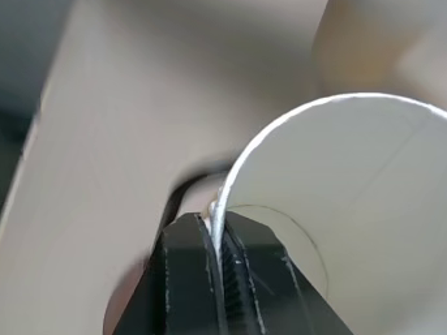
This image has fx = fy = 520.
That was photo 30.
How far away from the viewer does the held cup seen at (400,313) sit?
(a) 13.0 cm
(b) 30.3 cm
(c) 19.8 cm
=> a
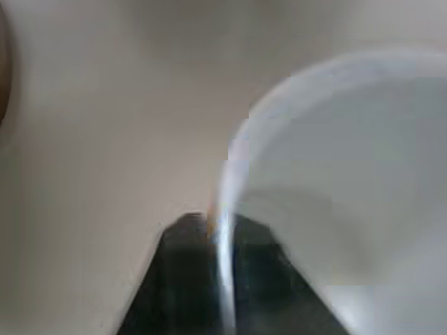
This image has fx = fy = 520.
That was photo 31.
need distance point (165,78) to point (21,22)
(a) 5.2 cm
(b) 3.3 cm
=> a
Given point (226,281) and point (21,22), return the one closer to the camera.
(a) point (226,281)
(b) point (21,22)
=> a
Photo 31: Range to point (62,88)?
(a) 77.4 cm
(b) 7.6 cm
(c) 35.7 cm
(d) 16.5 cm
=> d
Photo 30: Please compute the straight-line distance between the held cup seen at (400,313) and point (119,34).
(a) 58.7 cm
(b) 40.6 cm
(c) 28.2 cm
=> c
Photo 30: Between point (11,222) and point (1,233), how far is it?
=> 0.8 cm
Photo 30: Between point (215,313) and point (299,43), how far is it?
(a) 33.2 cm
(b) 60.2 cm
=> a
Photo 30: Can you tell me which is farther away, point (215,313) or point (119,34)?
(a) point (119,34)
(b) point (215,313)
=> a
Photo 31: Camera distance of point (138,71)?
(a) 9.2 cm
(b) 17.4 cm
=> b
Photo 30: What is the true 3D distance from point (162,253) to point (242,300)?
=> 1.4 cm
